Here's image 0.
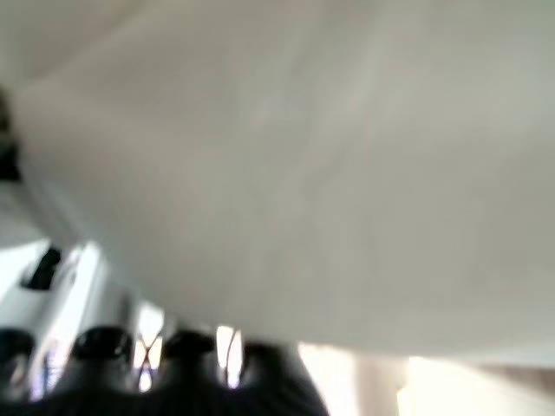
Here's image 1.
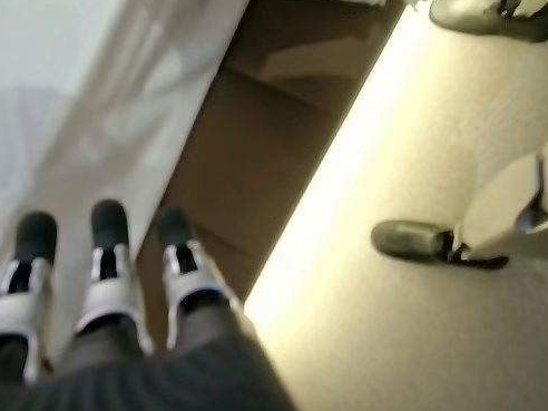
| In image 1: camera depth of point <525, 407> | 0.480m |
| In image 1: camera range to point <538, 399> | 0.478m |
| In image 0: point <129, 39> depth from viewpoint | 0.075m |
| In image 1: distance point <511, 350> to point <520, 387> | 0.048m |
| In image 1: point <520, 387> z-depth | 0.486m |
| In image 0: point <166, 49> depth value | 0.077m |
